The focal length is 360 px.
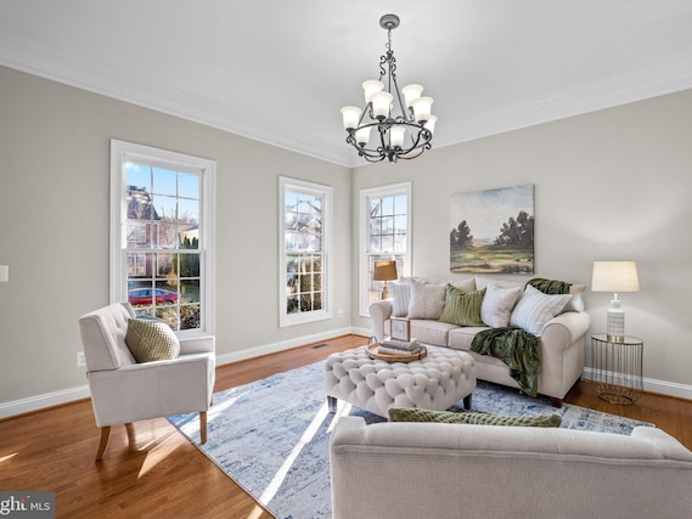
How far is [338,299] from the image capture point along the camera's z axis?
5.48 meters

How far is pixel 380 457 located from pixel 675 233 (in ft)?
11.9

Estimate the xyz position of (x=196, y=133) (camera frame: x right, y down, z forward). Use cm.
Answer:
(-159, -135, 392)

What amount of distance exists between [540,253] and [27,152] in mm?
4774

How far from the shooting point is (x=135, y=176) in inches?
140

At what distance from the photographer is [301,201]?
503 cm

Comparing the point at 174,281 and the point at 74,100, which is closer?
the point at 74,100

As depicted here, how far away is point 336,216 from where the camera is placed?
5.39 metres

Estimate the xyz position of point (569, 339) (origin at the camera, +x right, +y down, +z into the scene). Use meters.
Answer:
(1.80, 0.65, 2.84)

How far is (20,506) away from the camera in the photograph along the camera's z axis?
1.90m

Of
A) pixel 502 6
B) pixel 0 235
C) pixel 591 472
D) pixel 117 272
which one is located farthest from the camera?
pixel 117 272

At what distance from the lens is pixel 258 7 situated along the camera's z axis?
2.43 m

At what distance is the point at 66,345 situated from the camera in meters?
3.15

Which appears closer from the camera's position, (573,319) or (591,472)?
(591,472)

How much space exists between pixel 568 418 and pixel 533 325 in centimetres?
76

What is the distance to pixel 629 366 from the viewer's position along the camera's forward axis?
10.7 feet

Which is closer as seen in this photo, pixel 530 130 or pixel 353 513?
pixel 353 513

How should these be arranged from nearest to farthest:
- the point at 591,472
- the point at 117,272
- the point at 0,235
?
the point at 591,472
the point at 0,235
the point at 117,272

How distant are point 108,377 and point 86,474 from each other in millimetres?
540

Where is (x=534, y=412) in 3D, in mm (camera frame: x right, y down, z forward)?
(1477, 1200, 2775)

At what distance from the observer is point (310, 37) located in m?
2.73

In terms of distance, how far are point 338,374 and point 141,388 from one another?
1278mm

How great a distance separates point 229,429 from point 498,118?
4091 mm
